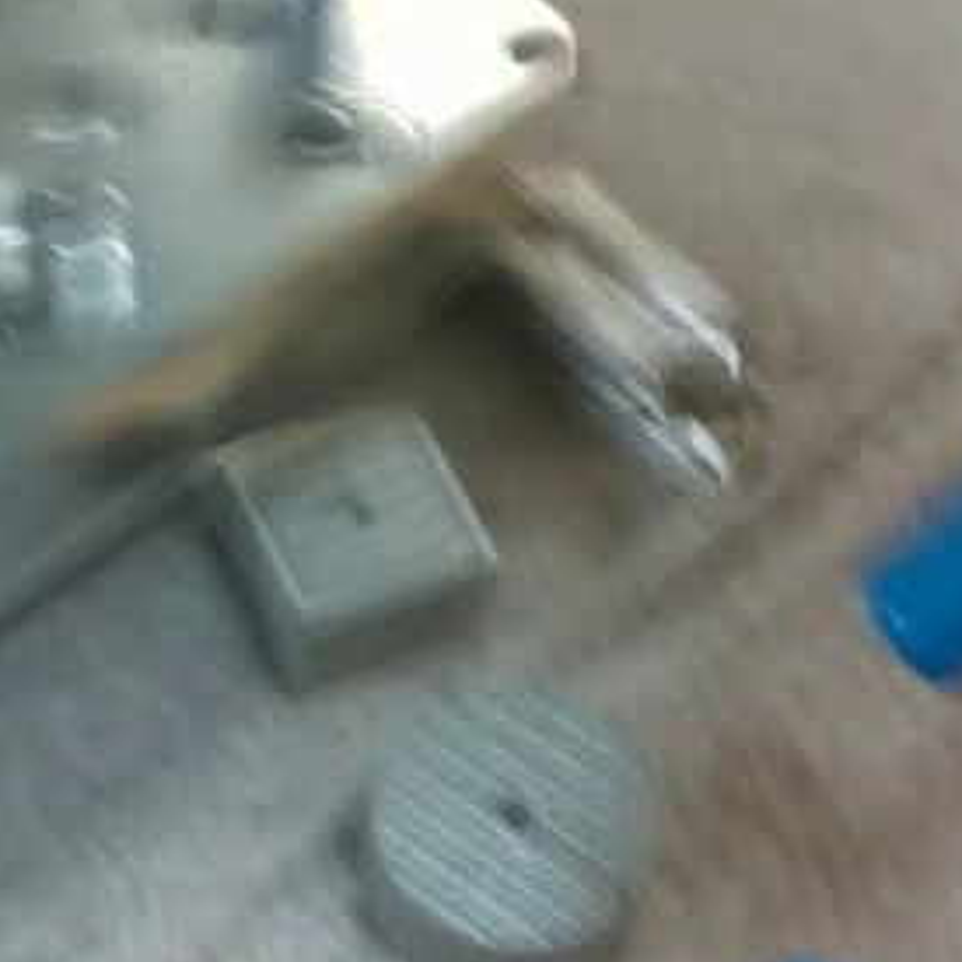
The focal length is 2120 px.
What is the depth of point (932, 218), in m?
0.450
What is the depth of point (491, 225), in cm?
41.2
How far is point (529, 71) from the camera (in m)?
0.392
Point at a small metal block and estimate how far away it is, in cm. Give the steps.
Location: (351, 533)
Endpoints: (306, 426), (402, 647)
Size in the image = √((402 - 306)² + (647 - 426)²) = 241 px
Actual size ≈ 4.4 cm
Depth = focal length × actual size / size in the image = 2120 × 4.4 / 241 = 38.7 cm
